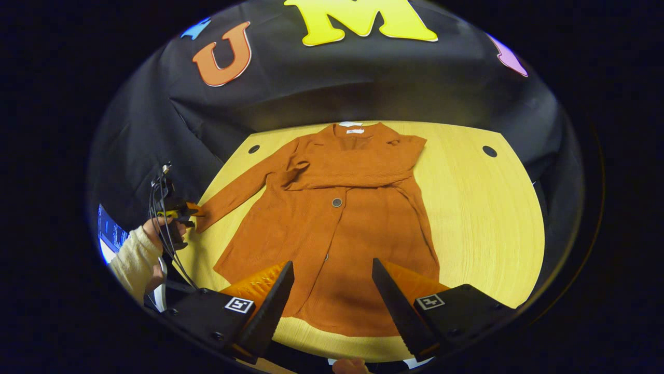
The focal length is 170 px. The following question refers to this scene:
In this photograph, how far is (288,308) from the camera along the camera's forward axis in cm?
22.5

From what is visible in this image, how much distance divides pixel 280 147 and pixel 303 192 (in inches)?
11.35

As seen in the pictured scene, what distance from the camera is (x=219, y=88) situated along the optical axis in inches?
15.77

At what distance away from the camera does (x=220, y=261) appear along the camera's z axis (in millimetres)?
316

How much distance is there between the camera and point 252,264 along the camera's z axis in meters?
0.305

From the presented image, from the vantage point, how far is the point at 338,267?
0.265 meters

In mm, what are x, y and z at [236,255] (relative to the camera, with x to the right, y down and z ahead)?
(-236, 178, 327)

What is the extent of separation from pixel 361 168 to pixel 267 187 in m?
0.254

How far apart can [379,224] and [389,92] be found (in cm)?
42.7

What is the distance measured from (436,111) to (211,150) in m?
1.034

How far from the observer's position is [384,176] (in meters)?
0.346

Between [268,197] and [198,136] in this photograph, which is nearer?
[268,197]

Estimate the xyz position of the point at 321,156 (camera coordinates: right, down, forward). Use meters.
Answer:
(-0.033, -0.111, 0.455)

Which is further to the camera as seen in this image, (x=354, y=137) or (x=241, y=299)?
(x=354, y=137)

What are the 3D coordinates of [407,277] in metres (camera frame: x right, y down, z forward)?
(0.057, 0.074, 0.101)

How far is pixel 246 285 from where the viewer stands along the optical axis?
9.0 centimetres

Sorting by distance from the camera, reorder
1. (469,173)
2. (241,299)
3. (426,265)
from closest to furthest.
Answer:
(241,299), (426,265), (469,173)

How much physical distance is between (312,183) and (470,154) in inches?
18.11

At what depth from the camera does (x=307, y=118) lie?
1.906 feet

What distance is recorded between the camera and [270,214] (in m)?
0.383

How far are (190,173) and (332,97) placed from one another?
0.837 meters

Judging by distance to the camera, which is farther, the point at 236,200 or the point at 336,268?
the point at 236,200

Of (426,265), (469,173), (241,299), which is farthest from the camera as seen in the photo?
(469,173)
